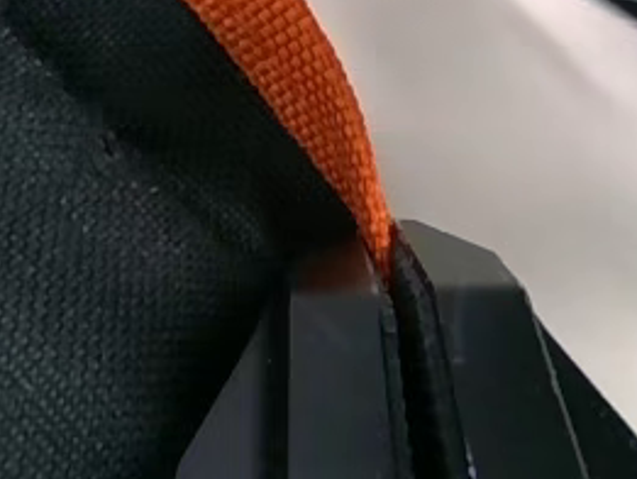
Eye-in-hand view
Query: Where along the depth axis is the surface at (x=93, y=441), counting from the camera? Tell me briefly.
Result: Roughly 0.078 meters.
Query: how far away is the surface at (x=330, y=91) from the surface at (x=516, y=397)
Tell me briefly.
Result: They're about 0.039 meters apart.
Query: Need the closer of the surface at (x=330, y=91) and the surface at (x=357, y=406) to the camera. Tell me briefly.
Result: The closer one is the surface at (x=357, y=406).
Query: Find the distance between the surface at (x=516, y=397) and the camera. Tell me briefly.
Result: I'd say 0.067 meters.
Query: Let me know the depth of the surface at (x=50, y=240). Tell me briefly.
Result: The surface at (x=50, y=240) sits about 0.083 meters away.
